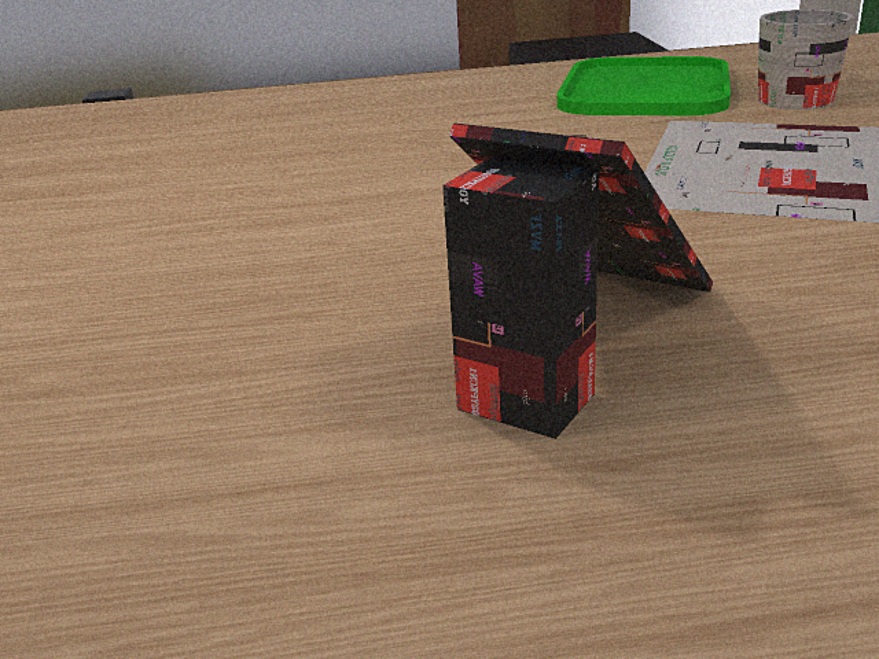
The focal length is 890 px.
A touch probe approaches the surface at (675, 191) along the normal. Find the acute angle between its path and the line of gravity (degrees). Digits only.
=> 0
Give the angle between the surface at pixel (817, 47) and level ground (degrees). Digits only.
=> 86
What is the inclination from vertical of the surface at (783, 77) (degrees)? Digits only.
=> 5
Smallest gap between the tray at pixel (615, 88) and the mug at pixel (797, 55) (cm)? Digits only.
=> 2.4
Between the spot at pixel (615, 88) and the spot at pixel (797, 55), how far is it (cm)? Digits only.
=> 17.4
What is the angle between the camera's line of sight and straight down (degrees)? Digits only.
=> 62
